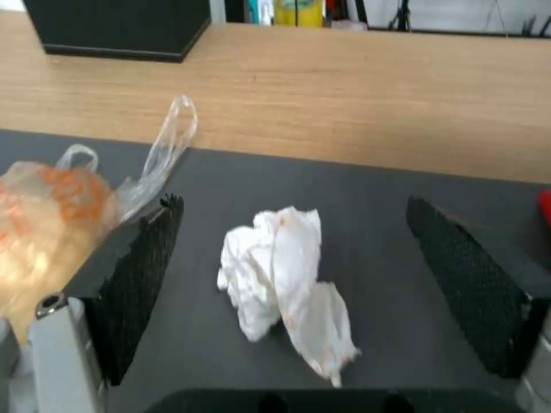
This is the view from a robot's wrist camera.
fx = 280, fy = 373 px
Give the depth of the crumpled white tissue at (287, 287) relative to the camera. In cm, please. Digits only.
12.0
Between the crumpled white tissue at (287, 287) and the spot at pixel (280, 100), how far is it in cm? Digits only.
18.4
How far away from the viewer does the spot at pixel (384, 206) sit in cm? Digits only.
19.4
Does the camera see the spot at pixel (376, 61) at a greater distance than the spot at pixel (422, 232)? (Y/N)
Y
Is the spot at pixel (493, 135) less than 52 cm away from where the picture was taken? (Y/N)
Y
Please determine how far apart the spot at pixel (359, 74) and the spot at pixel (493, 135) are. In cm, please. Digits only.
13.0
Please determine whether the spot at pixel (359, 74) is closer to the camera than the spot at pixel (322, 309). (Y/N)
N
